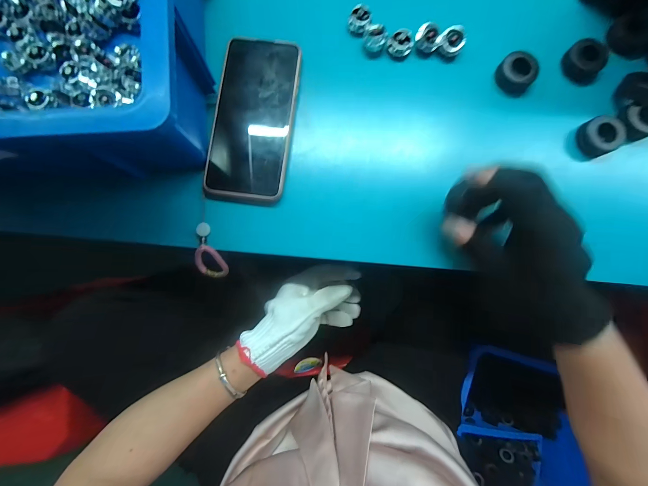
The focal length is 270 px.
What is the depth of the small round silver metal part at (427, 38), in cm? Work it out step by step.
Endpoints: (427, 22), (427, 55)
Physical span ~ 3.5 cm
Span in the image = 55 - 22 = 33 px
Distance = focal length * physical span / span in the image = 270 * 3.5 / 33 = 28.6 cm
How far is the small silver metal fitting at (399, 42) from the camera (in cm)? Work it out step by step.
Endpoints: (401, 29), (401, 59)
Physical span ~ 3.2 cm
Span in the image = 59 - 29 = 30 px
Distance = focal length * physical span / span in the image = 270 * 3.2 / 30 = 28.8 cm
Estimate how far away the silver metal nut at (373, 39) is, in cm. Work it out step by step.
Endpoints: (373, 24), (373, 54)
Physical span ~ 3.2 cm
Span in the image = 54 - 24 = 30 px
Distance = focal length * physical span / span in the image = 270 * 3.2 / 30 = 28.8 cm
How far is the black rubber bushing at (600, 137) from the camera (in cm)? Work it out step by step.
Endpoints: (577, 147), (623, 124)
Physical span ~ 5.3 cm
Span in the image = sqrt((623 - 577)**2 + (147 - 124)**2) = 51 px
Distance = focal length * physical span / span in the image = 270 * 5.3 / 51 = 28.1 cm
